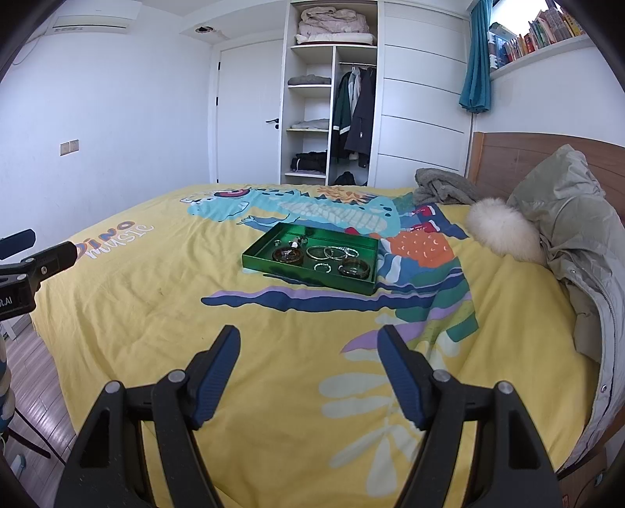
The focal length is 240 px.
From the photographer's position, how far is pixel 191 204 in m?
0.97

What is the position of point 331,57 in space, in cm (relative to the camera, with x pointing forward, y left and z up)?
(148.6, -18.8, 176.5)

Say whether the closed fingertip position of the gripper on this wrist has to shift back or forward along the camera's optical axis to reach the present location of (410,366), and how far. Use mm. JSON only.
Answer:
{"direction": "back", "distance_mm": 47}

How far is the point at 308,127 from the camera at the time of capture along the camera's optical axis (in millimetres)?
1693

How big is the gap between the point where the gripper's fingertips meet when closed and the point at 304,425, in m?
0.20

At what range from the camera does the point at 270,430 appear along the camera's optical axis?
235 mm

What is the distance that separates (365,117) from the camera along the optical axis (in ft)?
4.86

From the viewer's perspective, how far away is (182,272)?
20.36 inches

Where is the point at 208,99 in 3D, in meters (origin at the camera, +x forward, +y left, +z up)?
(2.143, 1.173, 1.906)

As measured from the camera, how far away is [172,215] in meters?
0.85

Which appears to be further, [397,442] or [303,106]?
[303,106]

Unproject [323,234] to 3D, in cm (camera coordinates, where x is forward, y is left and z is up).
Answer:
(69.1, -4.1, 8.3)

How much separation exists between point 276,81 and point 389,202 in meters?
1.92

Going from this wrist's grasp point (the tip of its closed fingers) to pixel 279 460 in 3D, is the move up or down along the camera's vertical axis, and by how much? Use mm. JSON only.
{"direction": "down", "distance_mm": 188}

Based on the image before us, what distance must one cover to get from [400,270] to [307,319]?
0.25 meters

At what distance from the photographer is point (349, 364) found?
32.6 centimetres

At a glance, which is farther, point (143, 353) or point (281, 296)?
point (281, 296)

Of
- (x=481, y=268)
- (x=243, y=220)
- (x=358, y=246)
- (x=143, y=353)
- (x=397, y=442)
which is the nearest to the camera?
(x=397, y=442)

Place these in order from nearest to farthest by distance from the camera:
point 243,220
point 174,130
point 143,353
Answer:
point 143,353, point 243,220, point 174,130

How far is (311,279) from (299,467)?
1.206 ft

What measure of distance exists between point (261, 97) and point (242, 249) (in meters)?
2.24

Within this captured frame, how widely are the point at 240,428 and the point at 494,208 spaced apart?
2.321 ft

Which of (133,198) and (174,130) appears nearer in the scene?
(133,198)

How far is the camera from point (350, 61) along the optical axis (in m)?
1.47

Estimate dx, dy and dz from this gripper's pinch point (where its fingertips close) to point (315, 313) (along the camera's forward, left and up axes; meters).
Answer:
(0.302, -0.011, -0.056)

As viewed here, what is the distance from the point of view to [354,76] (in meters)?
1.43

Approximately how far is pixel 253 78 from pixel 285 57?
2.713 feet
